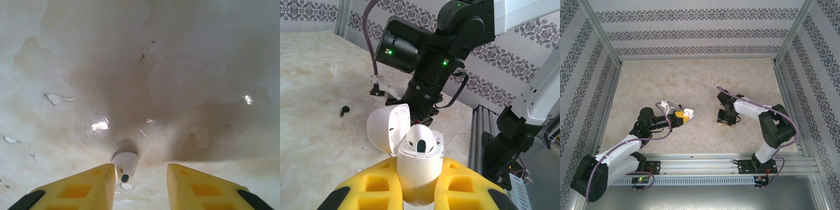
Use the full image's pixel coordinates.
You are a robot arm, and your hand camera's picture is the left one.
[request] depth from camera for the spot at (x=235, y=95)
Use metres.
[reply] around 0.077m
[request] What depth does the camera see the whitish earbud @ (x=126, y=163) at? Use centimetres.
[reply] around 9.5cm
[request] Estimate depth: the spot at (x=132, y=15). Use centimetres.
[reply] around 6.8cm
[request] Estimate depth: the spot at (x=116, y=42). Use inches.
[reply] around 2.9in
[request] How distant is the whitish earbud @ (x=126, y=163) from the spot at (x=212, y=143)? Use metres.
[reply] around 0.048m
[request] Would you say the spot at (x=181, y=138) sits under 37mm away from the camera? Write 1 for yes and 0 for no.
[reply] 0
